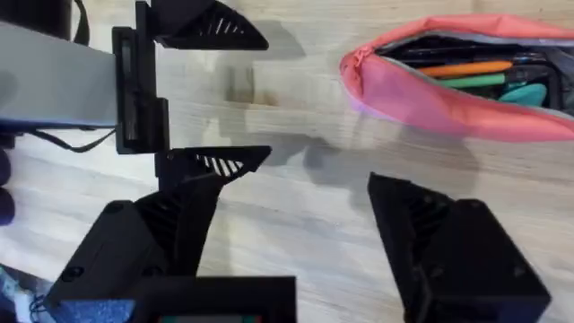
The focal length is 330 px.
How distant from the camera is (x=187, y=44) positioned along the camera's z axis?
291 millimetres

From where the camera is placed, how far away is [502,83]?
12.43 inches

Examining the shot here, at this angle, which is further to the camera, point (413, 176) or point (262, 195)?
point (262, 195)

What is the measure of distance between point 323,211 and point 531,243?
23.1 cm

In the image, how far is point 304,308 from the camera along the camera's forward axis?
0.45 m

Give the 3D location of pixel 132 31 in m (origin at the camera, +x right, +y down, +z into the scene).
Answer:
(-0.123, -0.098, 0.255)

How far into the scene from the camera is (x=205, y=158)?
286 millimetres

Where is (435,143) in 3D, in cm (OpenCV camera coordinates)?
(16.4, -1.6, 37.2)

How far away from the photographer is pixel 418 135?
37.7 centimetres

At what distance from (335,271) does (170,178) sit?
0.26 meters

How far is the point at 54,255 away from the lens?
0.59 meters

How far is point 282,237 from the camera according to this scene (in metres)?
0.45

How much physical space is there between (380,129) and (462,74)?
10.5 cm

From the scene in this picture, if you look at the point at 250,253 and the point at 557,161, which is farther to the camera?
the point at 250,253

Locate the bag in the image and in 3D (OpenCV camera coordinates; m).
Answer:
[448,99], at (0.138, -0.051, 0.287)

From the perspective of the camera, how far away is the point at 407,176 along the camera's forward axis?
1.266 ft

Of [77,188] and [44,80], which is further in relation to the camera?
[77,188]

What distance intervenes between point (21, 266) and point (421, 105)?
0.75 m
